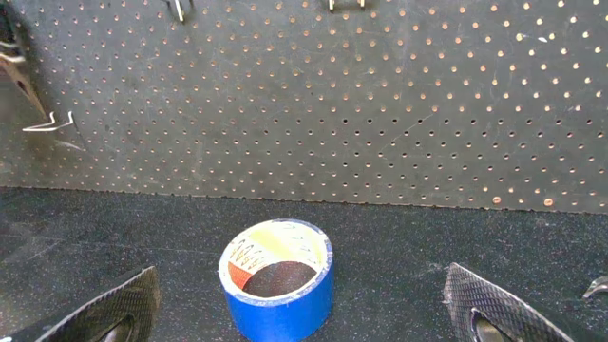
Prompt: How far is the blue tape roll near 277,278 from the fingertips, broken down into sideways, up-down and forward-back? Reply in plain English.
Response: Measured from the fingertips in the gripper frame, the blue tape roll near 277,278 lies 2.6cm left, 15.0cm down and 13.5cm forward.

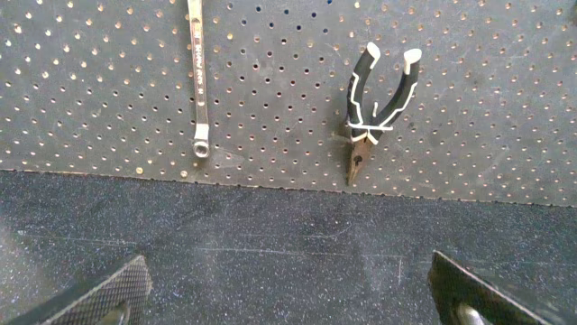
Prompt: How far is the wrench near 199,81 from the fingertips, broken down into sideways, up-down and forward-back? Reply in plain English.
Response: Measured from the fingertips in the gripper frame, the wrench near 199,81 lies 9.7cm left, 1.7cm up and 21.9cm forward.

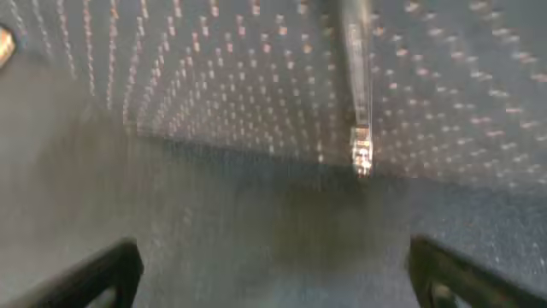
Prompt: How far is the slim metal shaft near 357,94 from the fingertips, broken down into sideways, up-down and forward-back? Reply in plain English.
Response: Measured from the fingertips in the gripper frame, the slim metal shaft near 357,94 lies 5.0cm right, 3.1cm up and 10.7cm forward.

